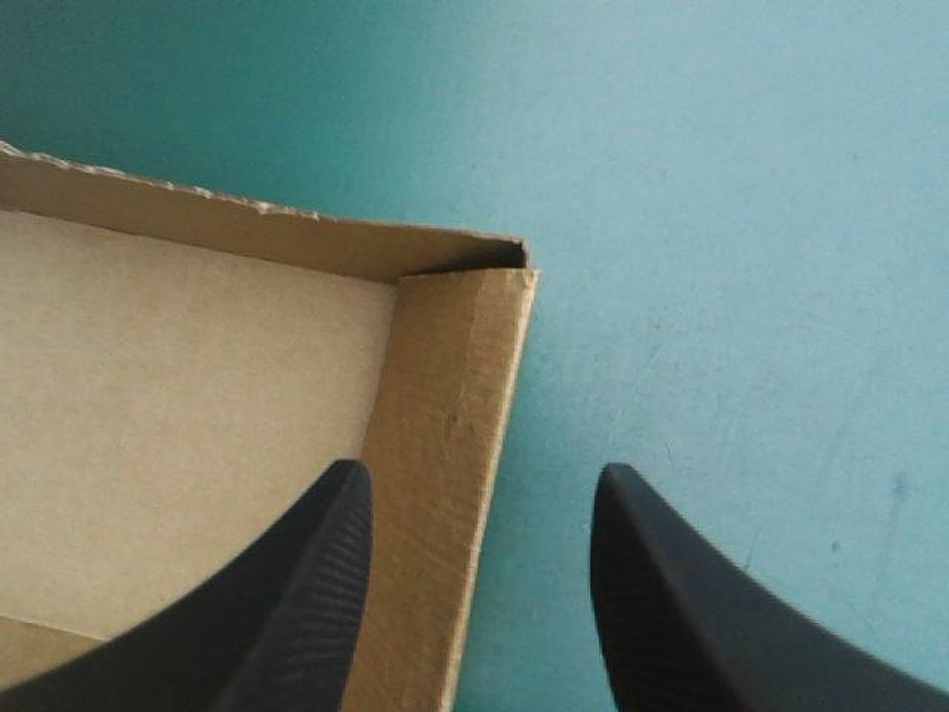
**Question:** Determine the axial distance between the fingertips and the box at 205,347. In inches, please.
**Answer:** Around 7.5 in forward.

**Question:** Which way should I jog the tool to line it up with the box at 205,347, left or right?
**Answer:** Easy: left.

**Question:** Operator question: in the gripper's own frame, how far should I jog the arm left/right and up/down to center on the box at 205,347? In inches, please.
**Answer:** It's 4.6 in left and 2.0 in down.

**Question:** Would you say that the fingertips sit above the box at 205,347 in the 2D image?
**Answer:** No.

